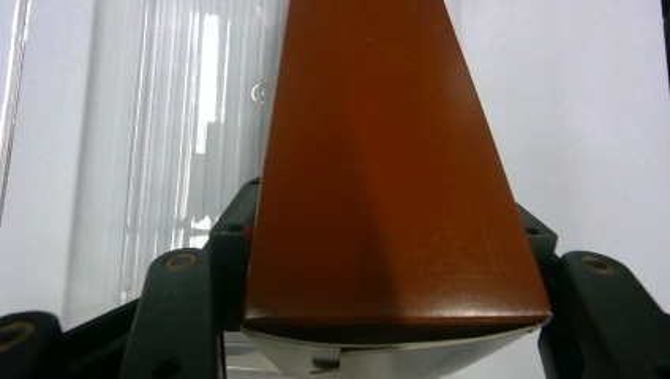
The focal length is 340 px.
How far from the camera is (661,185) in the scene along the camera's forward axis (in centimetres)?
19.2

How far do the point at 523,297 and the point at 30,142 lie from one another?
0.847 feet

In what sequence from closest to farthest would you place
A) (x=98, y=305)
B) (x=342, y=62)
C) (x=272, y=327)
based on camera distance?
(x=272, y=327), (x=342, y=62), (x=98, y=305)

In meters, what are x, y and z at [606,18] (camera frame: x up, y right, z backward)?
(0.102, 0.161, -0.203)

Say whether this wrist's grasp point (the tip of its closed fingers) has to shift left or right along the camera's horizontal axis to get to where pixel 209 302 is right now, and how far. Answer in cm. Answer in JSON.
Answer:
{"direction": "left", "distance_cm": 3.2}

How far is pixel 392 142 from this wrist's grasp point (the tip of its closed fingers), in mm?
30

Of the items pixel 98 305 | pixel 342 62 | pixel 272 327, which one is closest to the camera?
pixel 272 327

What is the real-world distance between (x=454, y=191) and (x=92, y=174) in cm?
20.6

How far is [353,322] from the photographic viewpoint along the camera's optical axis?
0.064 m

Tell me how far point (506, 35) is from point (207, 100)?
0.180 m

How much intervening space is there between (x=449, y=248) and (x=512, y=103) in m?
0.161

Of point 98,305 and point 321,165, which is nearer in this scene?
point 321,165

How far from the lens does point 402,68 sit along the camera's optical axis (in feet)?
0.332

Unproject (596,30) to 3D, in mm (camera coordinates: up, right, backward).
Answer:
(94, 155, -202)

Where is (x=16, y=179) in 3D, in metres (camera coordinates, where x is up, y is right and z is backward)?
(0.006, -0.186, -0.199)

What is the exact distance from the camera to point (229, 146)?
0.646ft

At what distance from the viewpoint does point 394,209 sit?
2.97 inches

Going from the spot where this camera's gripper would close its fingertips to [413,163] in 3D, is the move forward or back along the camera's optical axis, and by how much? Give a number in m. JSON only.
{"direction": "back", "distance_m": 0.029}

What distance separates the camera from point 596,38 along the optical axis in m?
0.201

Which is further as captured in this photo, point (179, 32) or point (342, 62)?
point (179, 32)

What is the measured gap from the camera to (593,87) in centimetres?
19.8

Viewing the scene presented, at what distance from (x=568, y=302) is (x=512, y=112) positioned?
15.8 centimetres

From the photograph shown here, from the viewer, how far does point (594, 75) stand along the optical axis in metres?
0.199

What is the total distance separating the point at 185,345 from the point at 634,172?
0.241m

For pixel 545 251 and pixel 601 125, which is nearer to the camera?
pixel 545 251

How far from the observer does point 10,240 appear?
0.643 feet

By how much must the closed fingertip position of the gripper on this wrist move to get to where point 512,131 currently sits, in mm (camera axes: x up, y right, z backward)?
(35, 92, -84)
